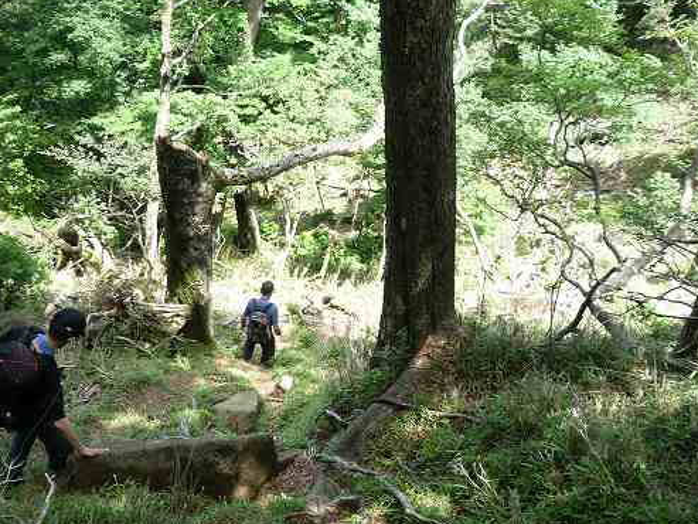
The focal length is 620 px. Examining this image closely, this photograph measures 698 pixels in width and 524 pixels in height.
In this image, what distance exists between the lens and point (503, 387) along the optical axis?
5.31 metres

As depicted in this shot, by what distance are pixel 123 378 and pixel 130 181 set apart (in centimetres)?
814

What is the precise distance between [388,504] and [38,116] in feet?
56.8

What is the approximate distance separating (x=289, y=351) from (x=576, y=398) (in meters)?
6.92

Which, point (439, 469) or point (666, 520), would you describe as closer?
point (666, 520)

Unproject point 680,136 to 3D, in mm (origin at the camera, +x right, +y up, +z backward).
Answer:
(11779, 4386, -22955)

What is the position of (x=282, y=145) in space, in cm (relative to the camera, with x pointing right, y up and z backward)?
(-174, 298, -1630)

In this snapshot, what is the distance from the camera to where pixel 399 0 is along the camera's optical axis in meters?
5.23

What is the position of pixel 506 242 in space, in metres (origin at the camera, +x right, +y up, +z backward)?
(4.49, 0.50, -18.01)

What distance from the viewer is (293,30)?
19.2m

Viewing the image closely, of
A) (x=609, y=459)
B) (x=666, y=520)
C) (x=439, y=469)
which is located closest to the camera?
(x=666, y=520)

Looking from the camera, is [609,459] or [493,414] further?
[493,414]

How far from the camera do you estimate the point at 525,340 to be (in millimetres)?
5800

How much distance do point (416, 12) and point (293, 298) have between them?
10.4 meters

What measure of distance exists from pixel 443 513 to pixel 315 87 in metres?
13.9

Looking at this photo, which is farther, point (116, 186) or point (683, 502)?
point (116, 186)

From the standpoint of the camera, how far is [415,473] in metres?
4.60

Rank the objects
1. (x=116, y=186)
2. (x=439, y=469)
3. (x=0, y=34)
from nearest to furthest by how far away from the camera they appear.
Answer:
1. (x=439, y=469)
2. (x=116, y=186)
3. (x=0, y=34)

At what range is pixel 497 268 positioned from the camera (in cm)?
1719

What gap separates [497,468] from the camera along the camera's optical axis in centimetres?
418

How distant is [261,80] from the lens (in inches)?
638

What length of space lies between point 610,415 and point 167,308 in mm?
7243

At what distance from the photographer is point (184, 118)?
15.1 meters
